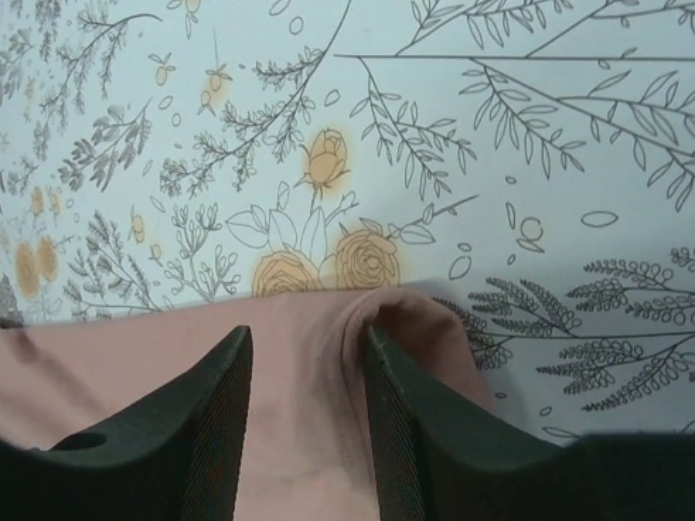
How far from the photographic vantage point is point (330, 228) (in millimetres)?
191

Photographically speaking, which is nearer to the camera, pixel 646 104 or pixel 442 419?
pixel 442 419

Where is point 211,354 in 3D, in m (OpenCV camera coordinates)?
(-0.029, 0.020, 0.116)

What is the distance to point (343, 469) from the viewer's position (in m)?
0.186

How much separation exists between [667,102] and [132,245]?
23.7cm

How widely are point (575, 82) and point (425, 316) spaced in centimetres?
7.1

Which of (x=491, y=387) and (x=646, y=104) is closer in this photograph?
(x=646, y=104)

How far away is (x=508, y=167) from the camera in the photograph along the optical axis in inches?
5.87

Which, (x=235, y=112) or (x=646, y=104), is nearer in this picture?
(x=646, y=104)

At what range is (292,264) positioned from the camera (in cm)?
20.5

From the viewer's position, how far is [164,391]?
0.312 feet

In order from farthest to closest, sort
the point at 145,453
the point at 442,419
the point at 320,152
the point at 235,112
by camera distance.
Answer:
the point at 235,112 → the point at 320,152 → the point at 442,419 → the point at 145,453

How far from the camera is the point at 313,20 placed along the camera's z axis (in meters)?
0.186

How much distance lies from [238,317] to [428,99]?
0.115 metres

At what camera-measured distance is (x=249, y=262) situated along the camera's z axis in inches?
8.66

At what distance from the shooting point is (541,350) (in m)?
0.149

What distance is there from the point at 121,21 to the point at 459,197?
0.200 meters

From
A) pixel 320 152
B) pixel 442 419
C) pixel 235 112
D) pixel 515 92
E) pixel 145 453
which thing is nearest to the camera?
pixel 145 453

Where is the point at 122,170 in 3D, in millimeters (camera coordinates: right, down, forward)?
(-115, -46, 276)

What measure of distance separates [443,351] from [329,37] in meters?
0.107

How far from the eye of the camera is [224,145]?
222 mm

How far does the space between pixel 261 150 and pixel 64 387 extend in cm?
23.4

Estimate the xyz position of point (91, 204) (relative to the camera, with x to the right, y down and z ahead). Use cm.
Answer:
(-14.3, -3.1, 30.2)
